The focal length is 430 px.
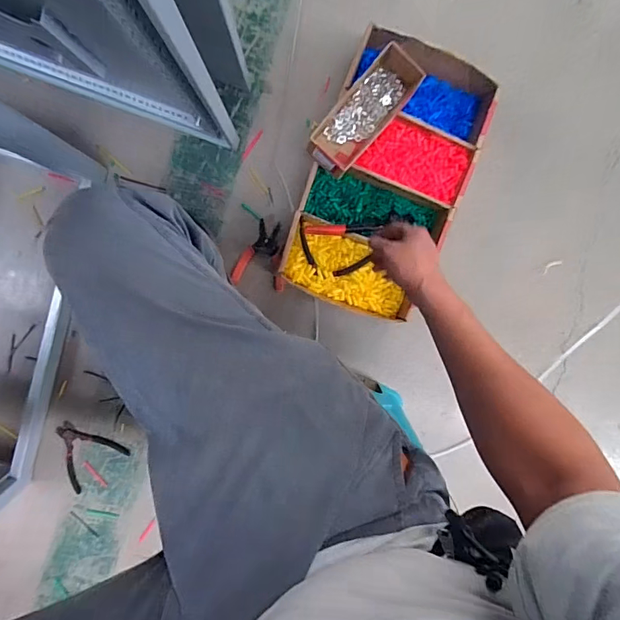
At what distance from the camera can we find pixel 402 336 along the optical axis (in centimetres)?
95.9

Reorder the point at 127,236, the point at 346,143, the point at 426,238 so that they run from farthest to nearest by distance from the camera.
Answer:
the point at 346,143
the point at 426,238
the point at 127,236

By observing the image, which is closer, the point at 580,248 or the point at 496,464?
the point at 496,464

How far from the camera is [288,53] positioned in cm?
89.6

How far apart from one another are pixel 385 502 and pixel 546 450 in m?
0.14

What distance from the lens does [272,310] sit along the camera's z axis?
95.4 cm

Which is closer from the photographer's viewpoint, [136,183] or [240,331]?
[240,331]

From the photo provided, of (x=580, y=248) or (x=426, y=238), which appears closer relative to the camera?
(x=426, y=238)

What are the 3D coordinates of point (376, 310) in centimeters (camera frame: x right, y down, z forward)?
(13.8, 0.2, 89.1)

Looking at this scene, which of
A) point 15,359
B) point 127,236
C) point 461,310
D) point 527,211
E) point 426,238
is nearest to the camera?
point 127,236

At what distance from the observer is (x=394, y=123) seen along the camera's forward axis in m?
0.85

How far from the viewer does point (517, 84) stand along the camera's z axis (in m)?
0.94

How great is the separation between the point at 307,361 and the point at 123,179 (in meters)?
0.71

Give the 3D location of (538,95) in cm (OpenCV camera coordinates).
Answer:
(51.0, -47.9, 95.9)

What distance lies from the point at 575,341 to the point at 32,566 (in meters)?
1.38

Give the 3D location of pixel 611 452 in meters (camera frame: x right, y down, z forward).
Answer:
(0.731, 0.345, 1.041)

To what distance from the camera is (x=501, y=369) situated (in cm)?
41.9

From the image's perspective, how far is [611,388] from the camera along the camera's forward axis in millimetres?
1053

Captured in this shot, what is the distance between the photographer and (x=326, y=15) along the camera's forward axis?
2.868 feet

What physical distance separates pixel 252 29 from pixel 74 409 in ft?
2.89

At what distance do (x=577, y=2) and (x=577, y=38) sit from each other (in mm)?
76

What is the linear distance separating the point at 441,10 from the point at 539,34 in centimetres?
22.2

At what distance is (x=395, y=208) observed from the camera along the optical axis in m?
0.90
